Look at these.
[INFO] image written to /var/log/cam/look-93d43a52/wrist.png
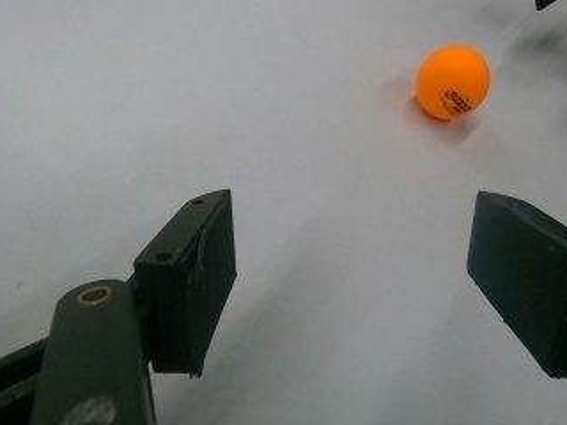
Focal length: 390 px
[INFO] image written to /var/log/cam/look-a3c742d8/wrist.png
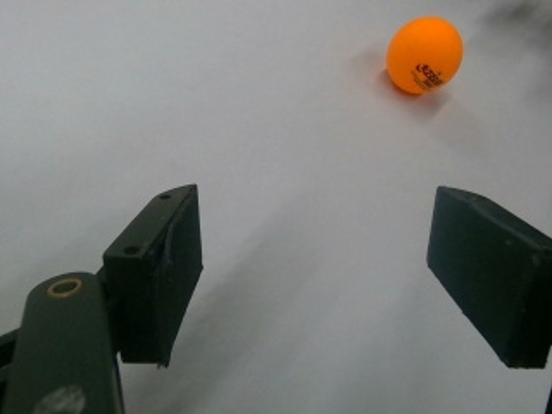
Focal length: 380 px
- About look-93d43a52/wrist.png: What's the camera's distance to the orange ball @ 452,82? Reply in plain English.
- The distance between the camera and the orange ball @ 452,82 comes out to 0.196 m.
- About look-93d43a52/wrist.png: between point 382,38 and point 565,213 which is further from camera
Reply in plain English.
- Ranking point 382,38 and point 565,213 by depth, the farther comes out as point 382,38.
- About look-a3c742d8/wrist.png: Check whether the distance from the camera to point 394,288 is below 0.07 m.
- No.
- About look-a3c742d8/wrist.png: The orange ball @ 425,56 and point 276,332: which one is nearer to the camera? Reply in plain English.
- In the comparison between the orange ball @ 425,56 and point 276,332, the closer to the camera is point 276,332.
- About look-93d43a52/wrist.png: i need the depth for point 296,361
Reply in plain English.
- Relative to the camera, point 296,361 sits at a depth of 0.137 m.
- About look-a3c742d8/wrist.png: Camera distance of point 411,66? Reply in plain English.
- As far as I can tell, point 411,66 is 0.199 m from the camera.
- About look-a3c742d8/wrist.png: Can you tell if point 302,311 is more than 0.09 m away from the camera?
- Yes.
